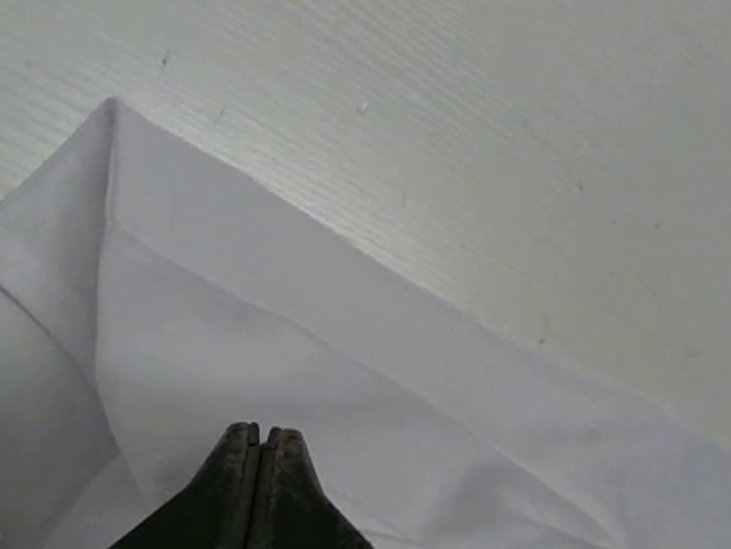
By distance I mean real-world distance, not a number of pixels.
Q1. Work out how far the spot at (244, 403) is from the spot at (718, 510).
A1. ~20.6 cm.

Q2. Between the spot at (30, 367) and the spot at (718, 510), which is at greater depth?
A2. The spot at (718, 510).

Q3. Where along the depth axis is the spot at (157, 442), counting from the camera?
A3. ~25.3 cm.

